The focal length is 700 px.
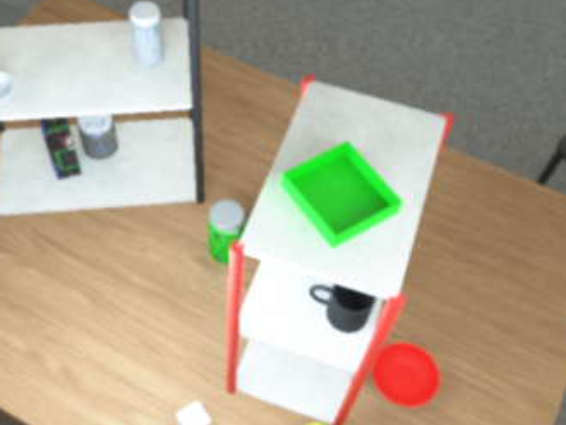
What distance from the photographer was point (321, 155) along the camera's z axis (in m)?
1.017

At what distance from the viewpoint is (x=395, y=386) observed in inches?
56.53

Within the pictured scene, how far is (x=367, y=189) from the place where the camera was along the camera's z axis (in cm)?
101.9

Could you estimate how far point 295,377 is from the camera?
1.421 metres

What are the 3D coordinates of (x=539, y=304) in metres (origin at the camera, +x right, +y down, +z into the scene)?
(0.563, 0.203, 1.578)

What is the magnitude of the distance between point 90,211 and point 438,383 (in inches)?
34.05

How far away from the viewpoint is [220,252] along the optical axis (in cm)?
152.5

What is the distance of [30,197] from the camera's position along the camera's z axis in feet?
5.316

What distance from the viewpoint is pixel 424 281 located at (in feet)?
5.206

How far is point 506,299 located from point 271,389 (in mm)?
570

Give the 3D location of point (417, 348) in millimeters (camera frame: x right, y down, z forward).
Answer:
(277, 282, 1457)

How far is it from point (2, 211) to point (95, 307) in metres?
0.341

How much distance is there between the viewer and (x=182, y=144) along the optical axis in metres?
1.745

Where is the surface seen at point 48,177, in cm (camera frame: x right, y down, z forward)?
(-56.4, -8.5, 165.8)

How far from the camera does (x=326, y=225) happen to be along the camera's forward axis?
3.112 ft
